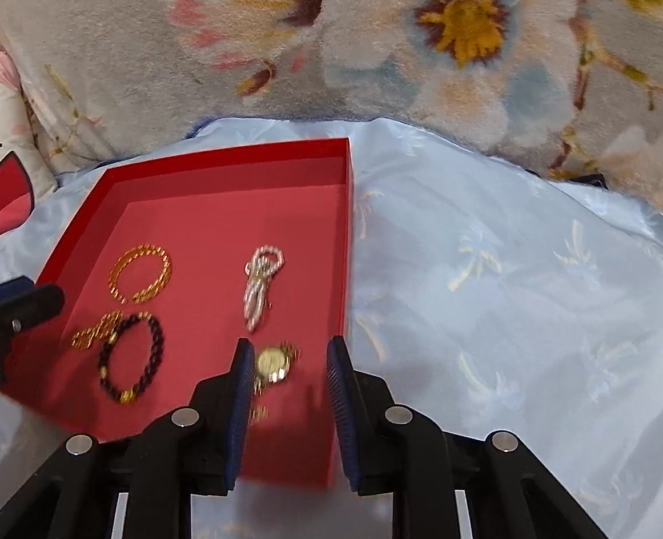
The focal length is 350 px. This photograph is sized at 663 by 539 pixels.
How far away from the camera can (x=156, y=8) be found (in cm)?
23.4

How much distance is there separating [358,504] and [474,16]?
1.044ft

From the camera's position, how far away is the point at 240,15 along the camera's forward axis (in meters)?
0.236

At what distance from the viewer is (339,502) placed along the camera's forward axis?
0.517 feet

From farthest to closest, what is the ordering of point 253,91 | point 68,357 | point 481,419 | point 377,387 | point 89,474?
point 253,91
point 68,357
point 481,419
point 377,387
point 89,474

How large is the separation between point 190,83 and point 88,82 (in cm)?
15.5

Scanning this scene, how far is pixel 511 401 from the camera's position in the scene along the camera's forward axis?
0.595 ft

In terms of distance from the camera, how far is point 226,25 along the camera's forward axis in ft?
0.809

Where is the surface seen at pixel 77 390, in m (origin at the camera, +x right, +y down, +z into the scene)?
(-0.187, 0.093, 0.202)

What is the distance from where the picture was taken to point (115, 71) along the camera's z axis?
30.3cm

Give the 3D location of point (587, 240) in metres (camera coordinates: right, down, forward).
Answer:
(0.199, -0.021, 0.219)

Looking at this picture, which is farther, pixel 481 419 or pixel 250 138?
pixel 250 138

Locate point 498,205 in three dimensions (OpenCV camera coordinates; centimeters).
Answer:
(13.0, -4.8, 25.0)

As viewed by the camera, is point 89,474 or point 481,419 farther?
point 481,419

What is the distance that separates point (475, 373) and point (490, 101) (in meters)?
0.214

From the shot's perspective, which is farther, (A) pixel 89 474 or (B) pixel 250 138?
(B) pixel 250 138

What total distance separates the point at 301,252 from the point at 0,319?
20.4cm

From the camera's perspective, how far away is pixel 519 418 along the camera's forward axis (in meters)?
0.173

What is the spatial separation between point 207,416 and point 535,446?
181 millimetres

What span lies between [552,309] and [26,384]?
39.0cm

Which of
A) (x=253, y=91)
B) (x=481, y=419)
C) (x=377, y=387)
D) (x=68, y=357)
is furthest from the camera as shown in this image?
(x=253, y=91)

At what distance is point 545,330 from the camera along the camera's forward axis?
0.199 m

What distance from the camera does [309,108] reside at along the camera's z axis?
1.040 feet
